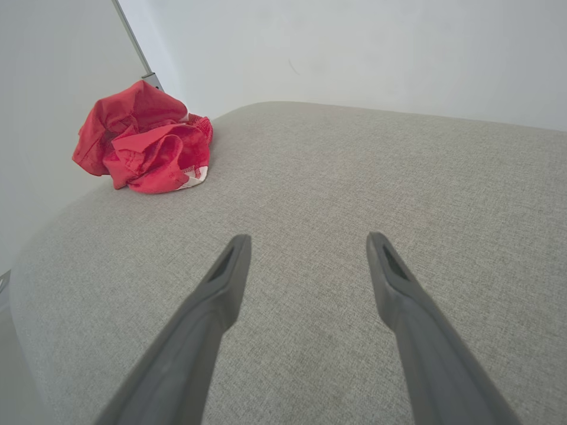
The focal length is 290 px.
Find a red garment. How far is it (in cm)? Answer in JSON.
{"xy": [143, 142], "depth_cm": 31.7}
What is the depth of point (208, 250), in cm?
24.0
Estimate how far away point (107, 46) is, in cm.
82.0
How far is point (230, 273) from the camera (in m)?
0.089
